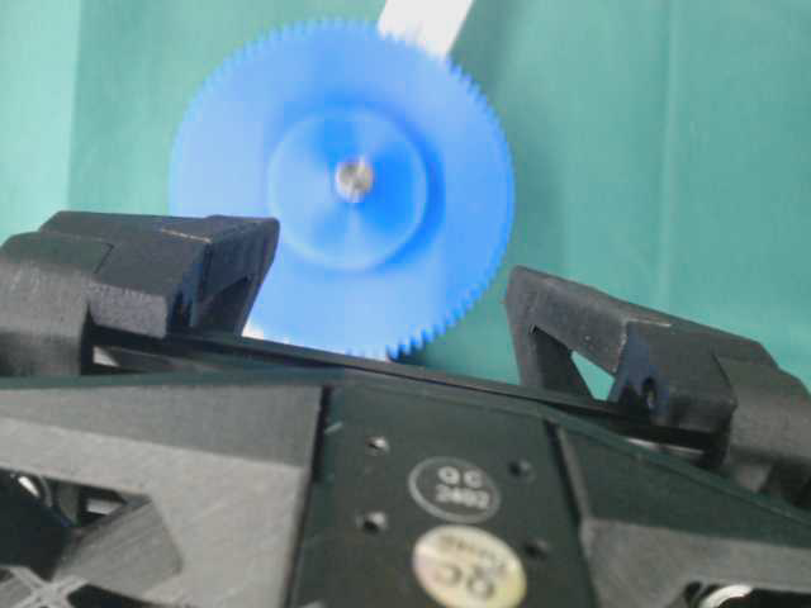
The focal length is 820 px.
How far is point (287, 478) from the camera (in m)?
0.086
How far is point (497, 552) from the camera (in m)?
0.078
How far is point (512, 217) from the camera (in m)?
0.325
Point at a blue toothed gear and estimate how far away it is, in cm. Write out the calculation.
Pixel: (375, 272)
Edges: (251, 44), (447, 326)
Span in pixels = sqrt((447 - 251)^2 + (326 - 44)^2) = 343 px
Physical span: about 12.6 cm
Depth = focal length * physical span / span in pixels = 820 * 12.6 / 343 = 30.1 cm
